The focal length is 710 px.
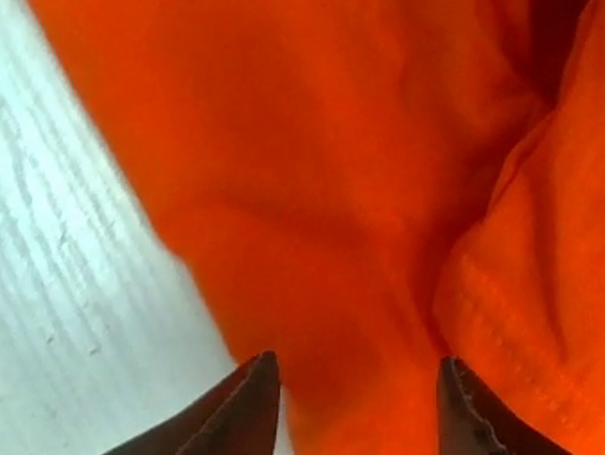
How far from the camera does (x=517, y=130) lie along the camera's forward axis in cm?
15.7

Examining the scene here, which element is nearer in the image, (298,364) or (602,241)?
(602,241)

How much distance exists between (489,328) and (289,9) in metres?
0.083

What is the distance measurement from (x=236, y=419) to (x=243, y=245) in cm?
6.2

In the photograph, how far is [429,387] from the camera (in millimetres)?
175

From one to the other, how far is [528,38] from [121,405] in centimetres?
13.3

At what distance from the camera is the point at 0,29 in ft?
0.528

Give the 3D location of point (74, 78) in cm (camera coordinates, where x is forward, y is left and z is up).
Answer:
(16.3, 4.9, 3.2)

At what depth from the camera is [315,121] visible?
0.164 meters

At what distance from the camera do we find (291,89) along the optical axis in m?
0.165

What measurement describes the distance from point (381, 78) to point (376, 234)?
35mm

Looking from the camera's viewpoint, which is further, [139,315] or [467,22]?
[139,315]

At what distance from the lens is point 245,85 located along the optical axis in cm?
16.4

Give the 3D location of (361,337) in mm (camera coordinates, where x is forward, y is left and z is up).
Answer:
(166, -14, -26)

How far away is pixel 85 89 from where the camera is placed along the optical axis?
0.163 m

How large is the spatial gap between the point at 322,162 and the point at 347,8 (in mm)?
35

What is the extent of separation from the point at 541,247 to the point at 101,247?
10.1cm

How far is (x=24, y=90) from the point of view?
0.537ft

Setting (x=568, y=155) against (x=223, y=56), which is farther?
(x=223, y=56)

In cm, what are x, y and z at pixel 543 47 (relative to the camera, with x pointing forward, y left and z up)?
(15.8, -5.5, 4.1)

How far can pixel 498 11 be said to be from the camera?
0.517 ft
